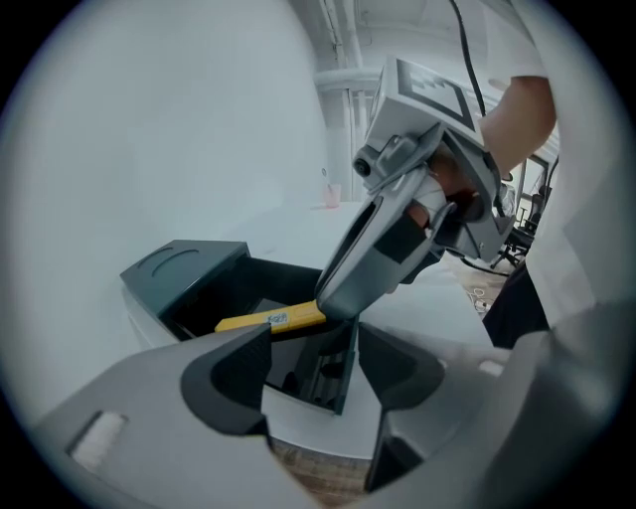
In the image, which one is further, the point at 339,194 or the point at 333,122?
the point at 333,122

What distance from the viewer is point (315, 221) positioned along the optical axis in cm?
46.7

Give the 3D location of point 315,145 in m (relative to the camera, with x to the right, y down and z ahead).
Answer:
(-0.031, -0.971, 1.184)

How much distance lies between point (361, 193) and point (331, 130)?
33.02 inches

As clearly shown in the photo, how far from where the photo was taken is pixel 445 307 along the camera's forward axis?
16.0 centimetres

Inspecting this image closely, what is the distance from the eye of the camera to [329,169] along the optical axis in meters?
1.69

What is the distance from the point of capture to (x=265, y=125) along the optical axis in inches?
21.16

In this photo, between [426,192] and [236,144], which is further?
[236,144]

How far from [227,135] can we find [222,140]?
0.03 metres

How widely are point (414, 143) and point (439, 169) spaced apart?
0.03 meters

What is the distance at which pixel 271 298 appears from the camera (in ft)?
0.63

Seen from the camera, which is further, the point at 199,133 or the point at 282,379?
the point at 199,133

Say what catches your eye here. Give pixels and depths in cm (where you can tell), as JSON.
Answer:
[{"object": "knife", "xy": [269, 320]}, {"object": "open box", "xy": [179, 268], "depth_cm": 13.0}]

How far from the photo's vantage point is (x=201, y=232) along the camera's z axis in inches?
13.78

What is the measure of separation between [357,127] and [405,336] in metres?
1.91

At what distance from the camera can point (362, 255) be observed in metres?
0.09

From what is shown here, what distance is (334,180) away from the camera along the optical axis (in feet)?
5.70

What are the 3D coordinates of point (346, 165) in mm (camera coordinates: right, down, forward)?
(315, -1007, 1566)
